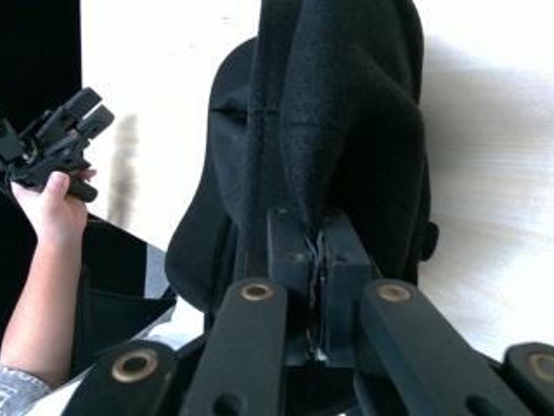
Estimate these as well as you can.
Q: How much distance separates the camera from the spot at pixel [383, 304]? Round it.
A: It's about 3 in away.
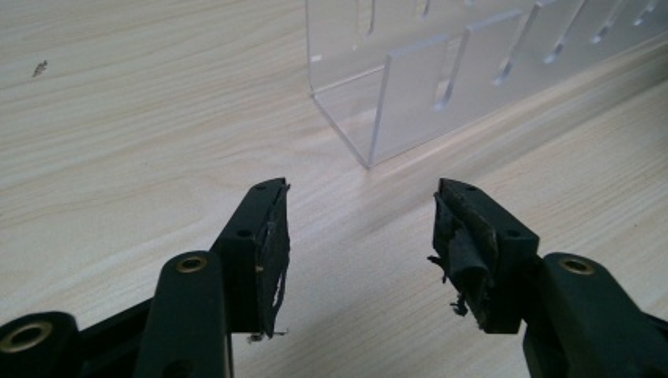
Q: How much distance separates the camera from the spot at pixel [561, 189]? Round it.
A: It's about 7 in away.
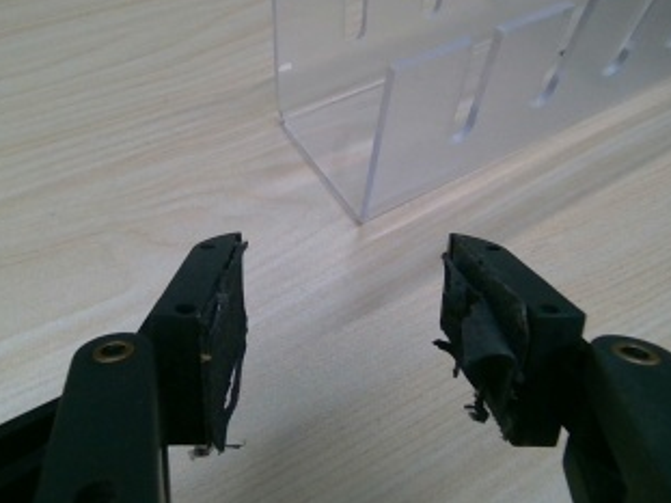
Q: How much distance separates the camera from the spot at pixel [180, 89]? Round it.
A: It's about 9 in away.
